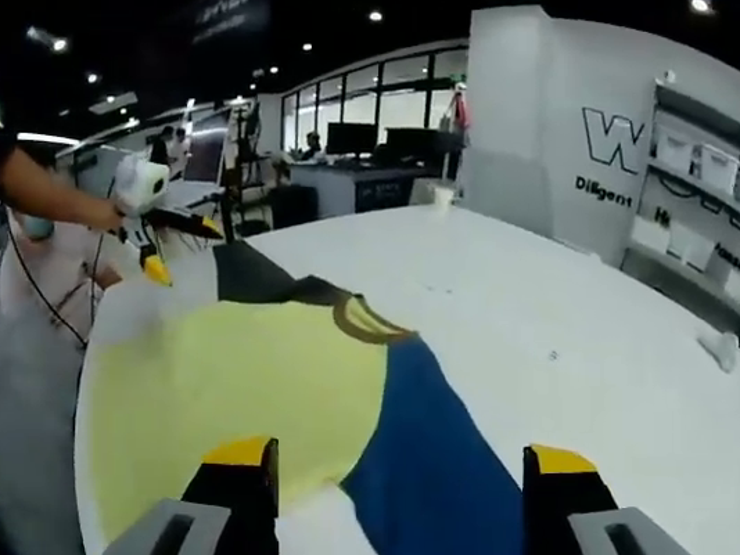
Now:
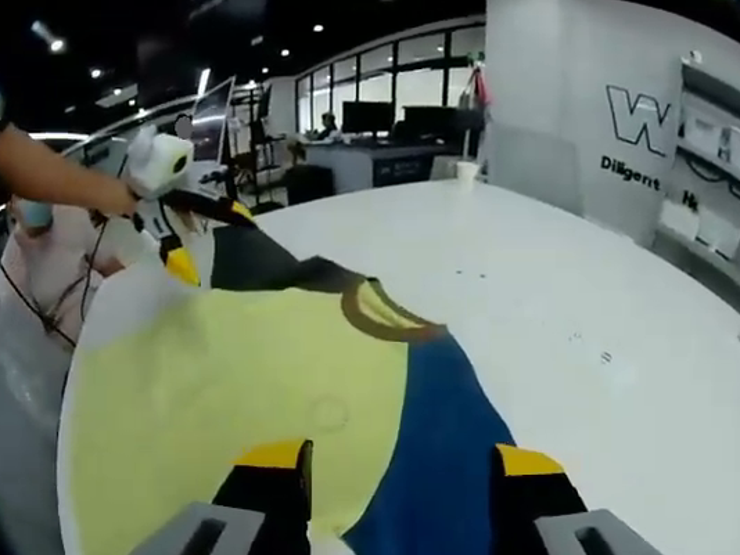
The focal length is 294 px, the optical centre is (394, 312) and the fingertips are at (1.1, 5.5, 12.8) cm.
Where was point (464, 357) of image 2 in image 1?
[433, 357]
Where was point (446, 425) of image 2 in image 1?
[419, 408]
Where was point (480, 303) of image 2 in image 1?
[451, 316]
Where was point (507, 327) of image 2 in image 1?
[471, 335]
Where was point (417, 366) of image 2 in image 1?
[395, 364]
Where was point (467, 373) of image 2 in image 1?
[435, 370]
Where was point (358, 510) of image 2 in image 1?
[350, 464]
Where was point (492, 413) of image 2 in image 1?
[458, 402]
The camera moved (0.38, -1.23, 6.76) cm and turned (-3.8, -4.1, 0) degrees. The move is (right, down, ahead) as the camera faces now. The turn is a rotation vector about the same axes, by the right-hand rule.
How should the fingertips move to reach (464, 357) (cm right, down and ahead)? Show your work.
In image 1: (433, 357)
Lens distortion: too large to triangulate
Estimated depth ≈ 26.1 cm
Right of the camera ≈ 6.4 cm
Down from the camera ≈ 4.2 cm
Offset = (right, down, depth) - fingertips = (6.4, 4.2, 26.1) - (1.1, 5.5, 12.8) = (5.3, -1.3, 13.3) cm
Would the fingertips close on that exact spot? no
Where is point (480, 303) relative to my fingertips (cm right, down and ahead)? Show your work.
In image 1: (451, 316)
Lens distortion: too large to triangulate
Estimated depth ≈ 34.1 cm
Right of the camera ≈ 10.3 cm
Down from the camera ≈ -1.0 cm
Offset = (right, down, depth) - fingertips = (10.3, -1.0, 34.1) - (1.1, 5.5, 12.8) = (9.2, -6.5, 21.3) cm
Would the fingertips close on that exact spot? no
